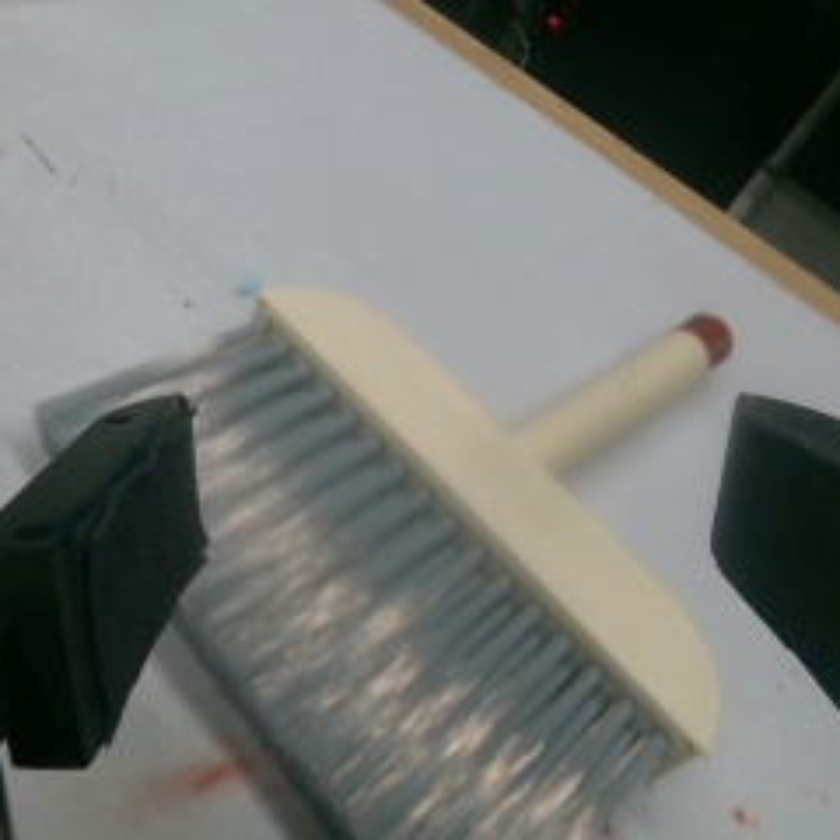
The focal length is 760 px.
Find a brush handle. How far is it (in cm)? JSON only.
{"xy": [603, 411], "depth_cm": 23.7}
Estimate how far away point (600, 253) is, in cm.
35.1
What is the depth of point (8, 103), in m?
0.268
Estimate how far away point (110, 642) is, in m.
0.073
